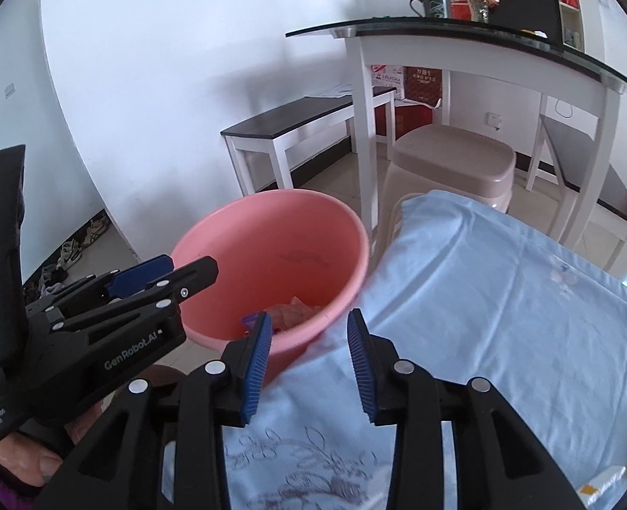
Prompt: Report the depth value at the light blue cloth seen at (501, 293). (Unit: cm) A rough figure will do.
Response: 22 centimeters

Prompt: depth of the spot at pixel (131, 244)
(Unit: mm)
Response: 804 millimeters

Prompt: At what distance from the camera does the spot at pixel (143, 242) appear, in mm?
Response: 842 millimeters

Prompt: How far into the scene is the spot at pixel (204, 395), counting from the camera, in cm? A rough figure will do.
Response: 6 centimeters

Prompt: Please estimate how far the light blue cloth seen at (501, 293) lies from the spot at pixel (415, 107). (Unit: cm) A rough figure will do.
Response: 156 centimeters

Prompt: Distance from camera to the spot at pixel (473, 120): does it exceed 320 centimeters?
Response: no

